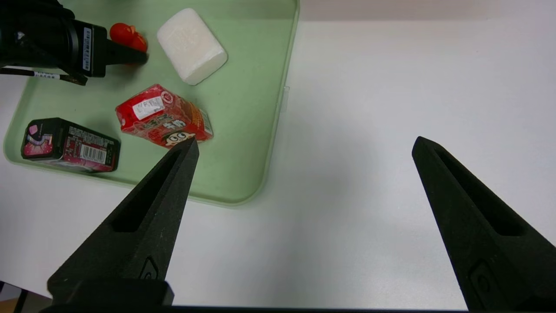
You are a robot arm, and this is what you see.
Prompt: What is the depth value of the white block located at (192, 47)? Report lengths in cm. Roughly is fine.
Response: 32

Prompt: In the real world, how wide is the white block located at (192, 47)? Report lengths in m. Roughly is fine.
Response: 0.06

